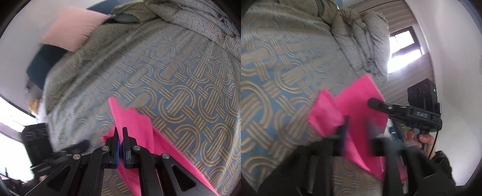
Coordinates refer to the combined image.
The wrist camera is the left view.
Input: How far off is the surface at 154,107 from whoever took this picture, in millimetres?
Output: 184 mm
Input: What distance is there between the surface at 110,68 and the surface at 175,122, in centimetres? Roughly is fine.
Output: 26 cm
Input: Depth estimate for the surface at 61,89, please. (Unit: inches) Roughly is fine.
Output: 15 in
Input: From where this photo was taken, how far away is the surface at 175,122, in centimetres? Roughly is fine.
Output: 15 cm
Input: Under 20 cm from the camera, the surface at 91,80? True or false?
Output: False
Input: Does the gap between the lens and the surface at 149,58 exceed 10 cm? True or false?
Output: True
